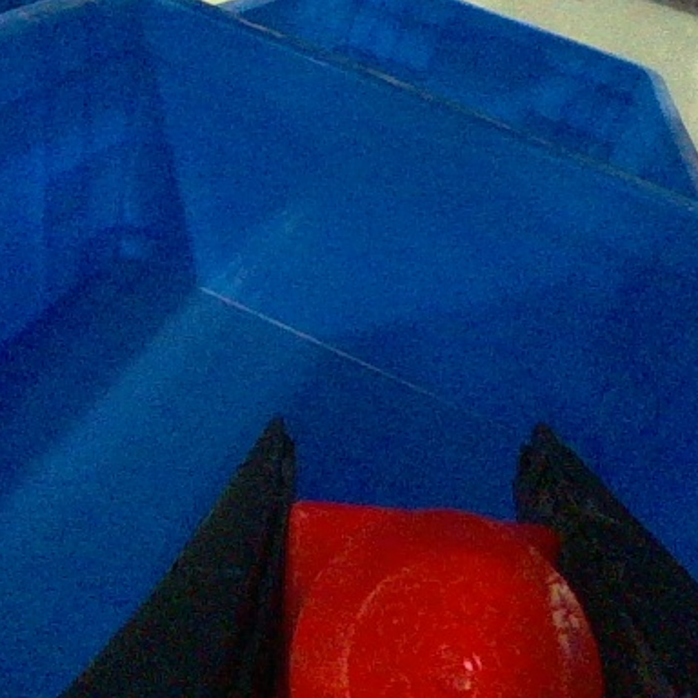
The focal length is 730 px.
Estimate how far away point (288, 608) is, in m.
0.068
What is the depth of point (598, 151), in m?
0.747
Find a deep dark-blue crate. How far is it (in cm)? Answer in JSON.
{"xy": [19, 280], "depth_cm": 35.3}
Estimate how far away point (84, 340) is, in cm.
38.3
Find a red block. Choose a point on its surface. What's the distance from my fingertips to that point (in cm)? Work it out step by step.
Where the fingertips would meet: pixel (402, 443), depth ≈ 10.1 cm
Red block: pixel (428, 609), depth ≈ 6.5 cm
Ahead = object depth - fingertip depth = 6.5 - 10.1 = -3.6 cm
Right of the fingertips ≈ -0.1 cm
Down from the fingertips ≈ 0.7 cm
Straight-line distance = √(ahead² + right² + down²) = √((-3.6)² + (-0.1)² + 0.7²) = 3.7 cm
